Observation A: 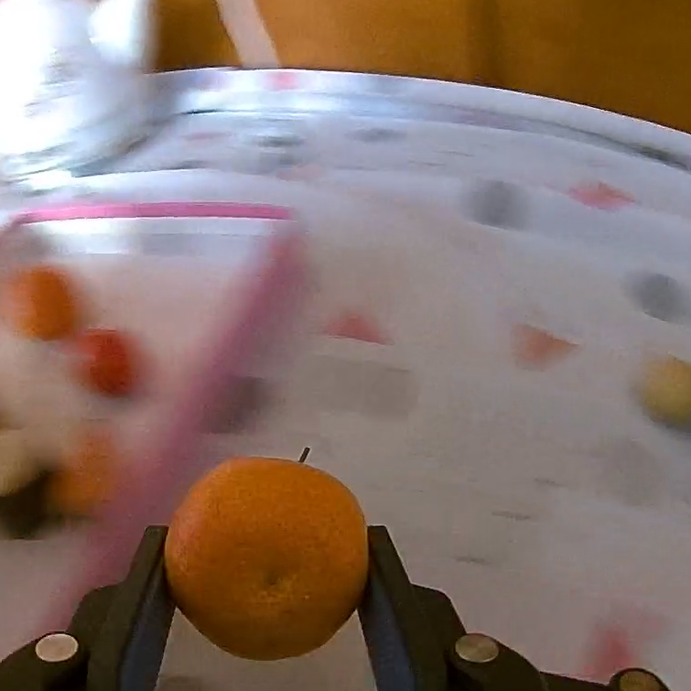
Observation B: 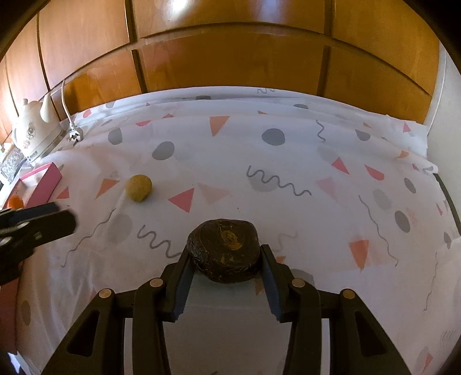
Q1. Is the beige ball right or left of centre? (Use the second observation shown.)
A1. left

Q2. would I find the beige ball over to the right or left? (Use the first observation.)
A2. right

